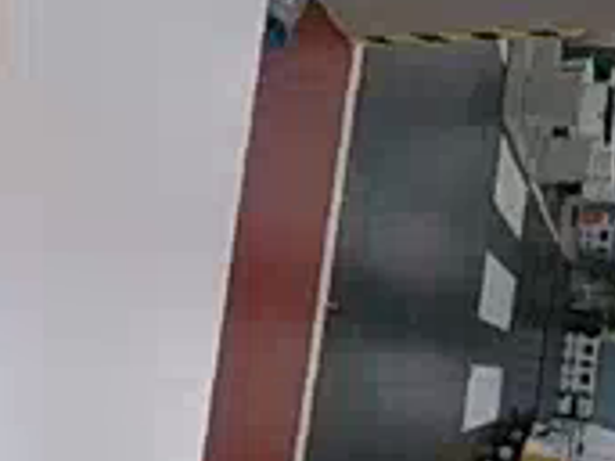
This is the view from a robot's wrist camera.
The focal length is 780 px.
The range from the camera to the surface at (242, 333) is 2.52m.
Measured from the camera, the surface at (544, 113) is 6.98m away.
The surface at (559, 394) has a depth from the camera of 14.00m.
